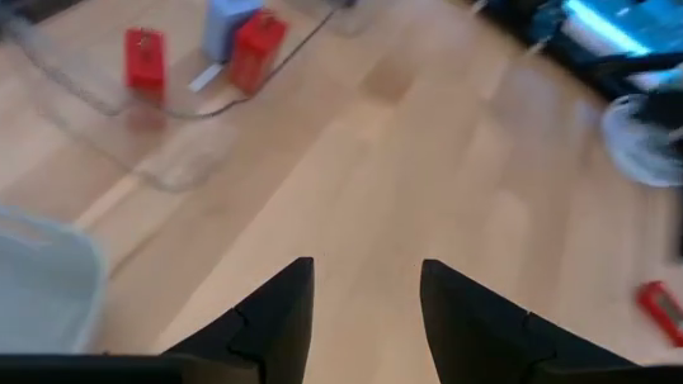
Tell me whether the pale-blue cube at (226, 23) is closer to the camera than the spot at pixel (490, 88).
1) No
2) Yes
2
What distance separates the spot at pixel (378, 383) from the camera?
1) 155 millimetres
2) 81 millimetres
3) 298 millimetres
3
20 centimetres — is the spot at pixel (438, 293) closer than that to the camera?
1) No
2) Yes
2
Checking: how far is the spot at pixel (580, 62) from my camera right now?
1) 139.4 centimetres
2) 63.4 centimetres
2
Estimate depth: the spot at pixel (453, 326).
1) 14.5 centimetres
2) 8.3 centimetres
2
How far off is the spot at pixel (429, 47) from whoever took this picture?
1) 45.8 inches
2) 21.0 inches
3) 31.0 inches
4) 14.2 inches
2
